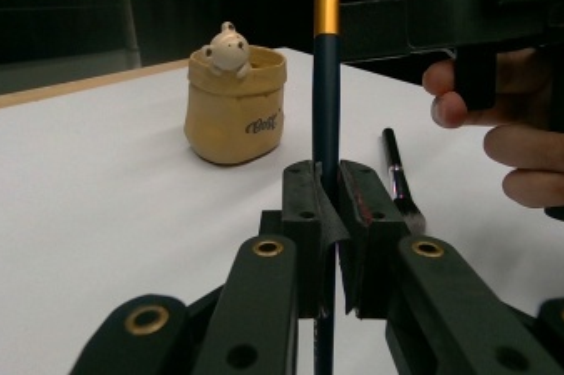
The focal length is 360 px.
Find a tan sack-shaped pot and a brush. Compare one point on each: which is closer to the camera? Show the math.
Tan sack-shaped pot: at (234, 104), depth: about 26.8 cm
Brush: at (419, 224), depth: about 22.8 cm
Compare the depths: 22.8 < 26.8
Answer: brush
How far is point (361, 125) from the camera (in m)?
0.38
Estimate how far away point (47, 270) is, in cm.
19.6
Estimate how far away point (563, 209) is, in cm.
17.0
